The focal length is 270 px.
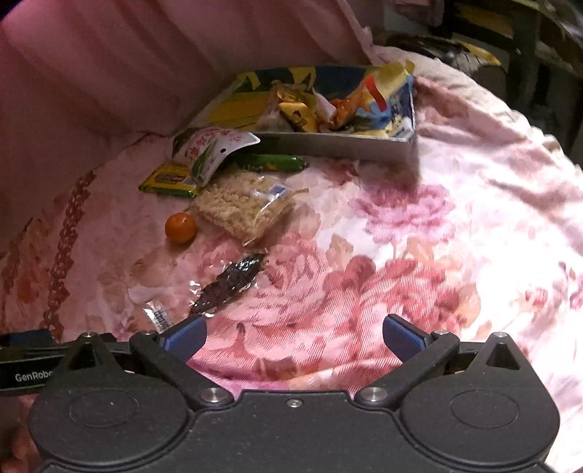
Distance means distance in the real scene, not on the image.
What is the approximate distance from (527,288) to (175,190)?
39.8cm

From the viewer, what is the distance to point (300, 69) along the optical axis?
0.44 metres

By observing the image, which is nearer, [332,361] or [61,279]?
[332,361]

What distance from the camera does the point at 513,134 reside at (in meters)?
0.25

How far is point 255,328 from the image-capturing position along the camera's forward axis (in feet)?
0.70

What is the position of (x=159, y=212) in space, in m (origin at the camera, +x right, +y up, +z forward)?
(-0.167, 0.048, 0.304)

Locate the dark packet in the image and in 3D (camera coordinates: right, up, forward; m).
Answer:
[231,284], at (-0.054, -0.028, 0.229)

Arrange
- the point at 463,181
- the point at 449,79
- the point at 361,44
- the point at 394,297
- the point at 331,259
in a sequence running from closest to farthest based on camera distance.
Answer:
the point at 394,297 → the point at 331,259 → the point at 463,181 → the point at 449,79 → the point at 361,44

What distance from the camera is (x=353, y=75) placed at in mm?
414

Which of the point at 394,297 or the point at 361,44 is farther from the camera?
the point at 361,44

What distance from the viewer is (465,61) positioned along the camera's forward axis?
1.193 ft

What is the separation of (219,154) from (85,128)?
0.43 meters

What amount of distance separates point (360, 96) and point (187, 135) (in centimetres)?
24.9

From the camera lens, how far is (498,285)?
0.640ft

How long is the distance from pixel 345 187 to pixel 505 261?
186 millimetres

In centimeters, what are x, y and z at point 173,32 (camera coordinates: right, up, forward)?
(-23.9, 43.1, 36.6)

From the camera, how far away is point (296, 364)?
7.44 inches

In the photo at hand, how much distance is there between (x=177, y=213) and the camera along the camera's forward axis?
271 mm
